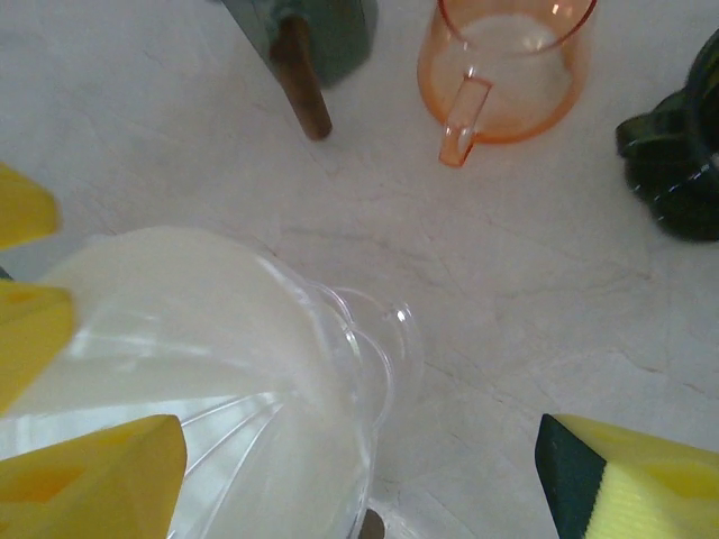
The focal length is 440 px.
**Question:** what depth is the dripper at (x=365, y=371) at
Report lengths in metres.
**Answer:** 0.29

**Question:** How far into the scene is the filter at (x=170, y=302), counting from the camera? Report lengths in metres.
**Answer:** 0.23

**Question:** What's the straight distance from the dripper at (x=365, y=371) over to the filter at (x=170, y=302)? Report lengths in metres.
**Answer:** 0.13

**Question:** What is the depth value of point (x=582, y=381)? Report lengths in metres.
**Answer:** 0.26

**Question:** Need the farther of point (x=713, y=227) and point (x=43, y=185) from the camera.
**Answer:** point (x=43, y=185)

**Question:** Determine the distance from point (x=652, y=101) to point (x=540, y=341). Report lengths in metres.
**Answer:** 0.16

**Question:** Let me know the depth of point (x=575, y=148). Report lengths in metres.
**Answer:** 0.28

